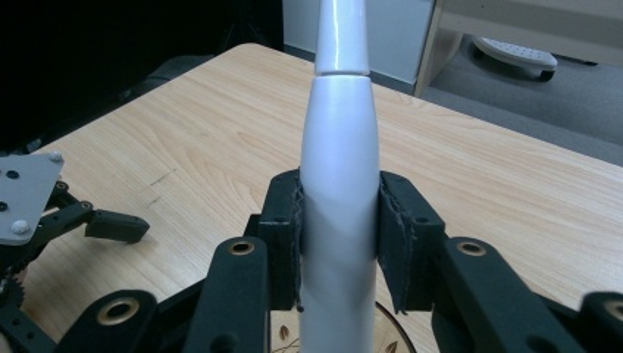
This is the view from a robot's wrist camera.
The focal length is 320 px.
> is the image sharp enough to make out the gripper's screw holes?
yes, reasonably sharp
> Give me the range from the camera to the point at <395, 266>.
81 mm
> I need to know if the point at <166, 322> is closer than 30 mm to the camera. True or false?
false
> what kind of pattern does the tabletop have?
light wood grain
> how much deeper in the frame is the point at <403, 80> than the white toothbrush-like wand seen at <338, 183>
1318 mm
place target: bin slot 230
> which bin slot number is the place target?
The place target is bin slot 230.
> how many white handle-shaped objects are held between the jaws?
There is one.
